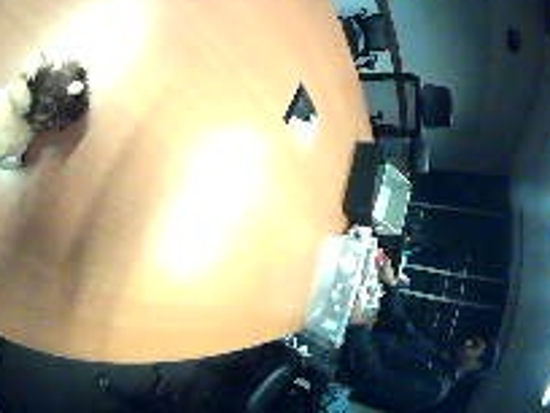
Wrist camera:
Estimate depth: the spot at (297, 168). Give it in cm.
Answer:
approx. 58.5 cm
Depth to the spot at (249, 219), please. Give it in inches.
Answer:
approx. 17.9 in
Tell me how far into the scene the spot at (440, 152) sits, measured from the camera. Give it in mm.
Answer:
approx. 2907 mm
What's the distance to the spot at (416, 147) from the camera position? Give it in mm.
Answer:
approx. 1649 mm
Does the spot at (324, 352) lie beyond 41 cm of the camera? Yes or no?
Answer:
yes
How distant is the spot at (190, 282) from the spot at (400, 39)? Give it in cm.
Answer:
approx. 303.3 cm
